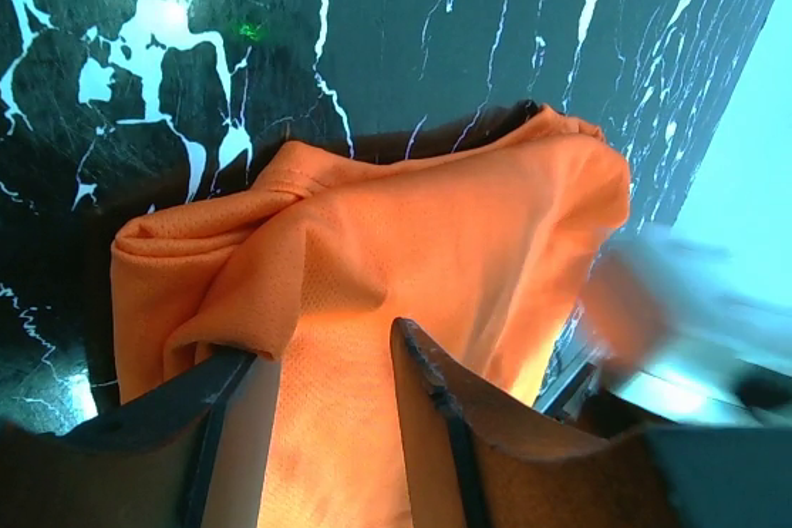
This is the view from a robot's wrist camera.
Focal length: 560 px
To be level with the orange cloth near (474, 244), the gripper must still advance four centimetres.
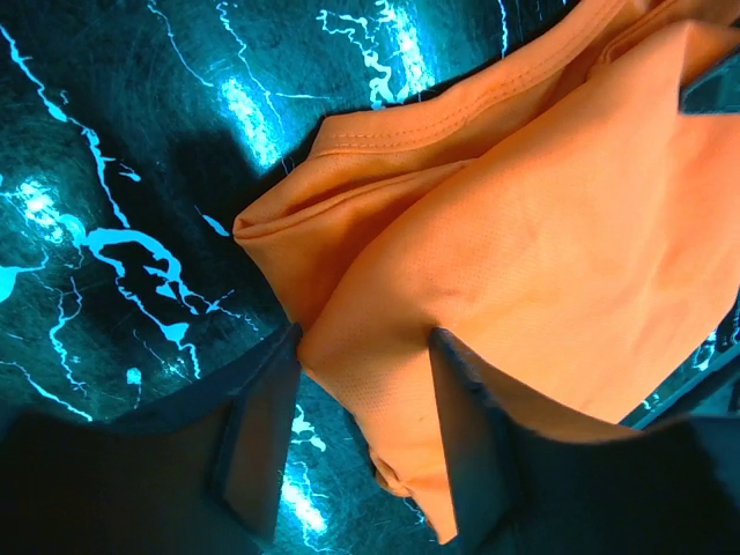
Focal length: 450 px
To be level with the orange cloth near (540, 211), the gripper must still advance four centimetres.
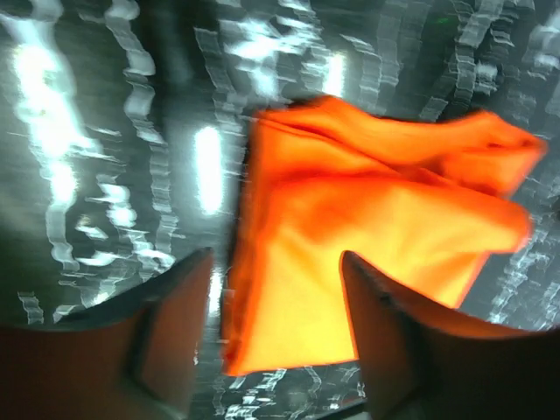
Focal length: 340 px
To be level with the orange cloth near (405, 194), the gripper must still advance seven centimetres.
